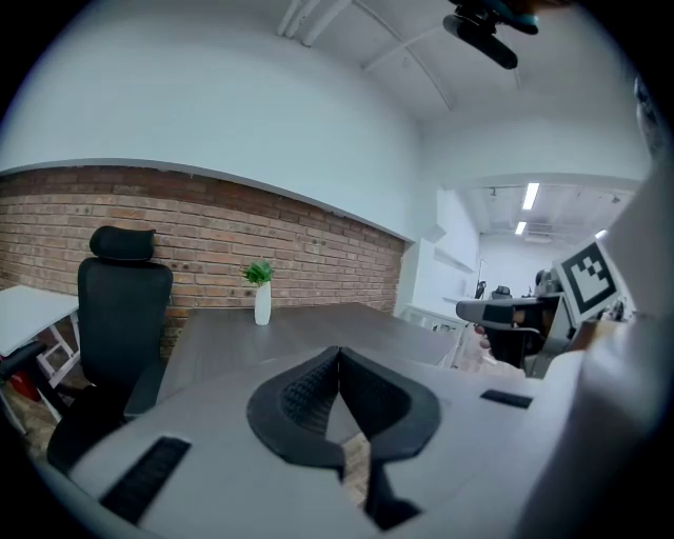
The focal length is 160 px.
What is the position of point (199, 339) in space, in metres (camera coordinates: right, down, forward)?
(-0.498, 0.255, 0.444)

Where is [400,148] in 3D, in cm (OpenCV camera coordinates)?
(65.6, -124.5, 134.3)

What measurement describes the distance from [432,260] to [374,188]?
1.223 metres

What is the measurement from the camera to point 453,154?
134.0cm

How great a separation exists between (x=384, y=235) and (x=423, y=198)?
27.18 inches

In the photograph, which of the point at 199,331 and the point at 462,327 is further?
the point at 462,327

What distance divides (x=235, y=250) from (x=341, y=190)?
2.447ft

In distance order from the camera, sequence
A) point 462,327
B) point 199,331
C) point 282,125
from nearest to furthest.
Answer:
point 199,331, point 282,125, point 462,327

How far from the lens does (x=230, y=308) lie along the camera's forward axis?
77.4 centimetres

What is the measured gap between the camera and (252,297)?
0.857 meters

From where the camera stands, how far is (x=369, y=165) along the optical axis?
1.104 m

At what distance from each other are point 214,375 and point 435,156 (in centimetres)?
254.0

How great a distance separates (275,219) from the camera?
2.912 feet

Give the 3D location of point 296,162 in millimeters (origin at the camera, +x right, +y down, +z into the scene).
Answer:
(-226, -600, 779)

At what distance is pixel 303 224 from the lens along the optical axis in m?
1.001

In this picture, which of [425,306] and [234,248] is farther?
[425,306]

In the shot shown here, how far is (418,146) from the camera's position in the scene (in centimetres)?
157.1

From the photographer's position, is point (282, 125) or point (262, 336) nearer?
point (262, 336)

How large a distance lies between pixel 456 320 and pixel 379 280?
2.579 ft

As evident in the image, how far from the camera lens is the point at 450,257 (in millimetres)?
2602

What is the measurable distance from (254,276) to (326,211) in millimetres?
698

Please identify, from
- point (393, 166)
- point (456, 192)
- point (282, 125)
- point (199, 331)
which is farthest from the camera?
point (456, 192)

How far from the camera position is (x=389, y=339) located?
2.356ft
